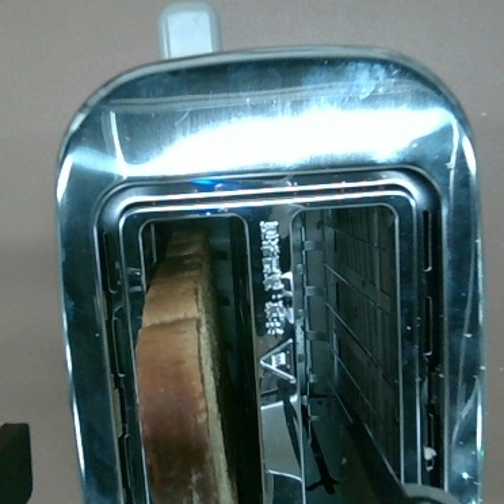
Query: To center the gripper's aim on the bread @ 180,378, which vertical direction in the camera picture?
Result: up
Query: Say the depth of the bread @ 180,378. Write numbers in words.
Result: fourteen centimetres
